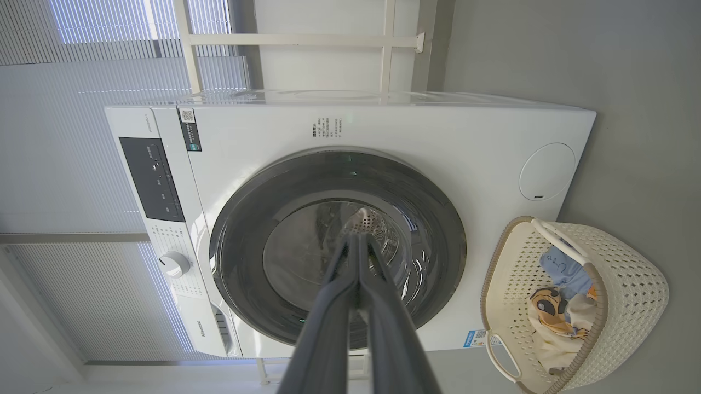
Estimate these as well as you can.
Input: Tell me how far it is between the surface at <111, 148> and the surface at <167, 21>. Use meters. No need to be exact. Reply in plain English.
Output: Straight-line distance, the surface at <111, 148> to the surface at <167, 21>: 0.67 meters.
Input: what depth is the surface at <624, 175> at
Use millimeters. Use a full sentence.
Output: The depth of the surface at <624, 175> is 409 millimeters.
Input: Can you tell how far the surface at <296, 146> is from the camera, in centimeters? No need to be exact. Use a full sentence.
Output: The surface at <296, 146> sits 43 centimeters from the camera.
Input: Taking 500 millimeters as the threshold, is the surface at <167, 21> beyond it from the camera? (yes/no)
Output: yes
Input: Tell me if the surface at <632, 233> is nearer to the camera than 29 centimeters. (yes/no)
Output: no
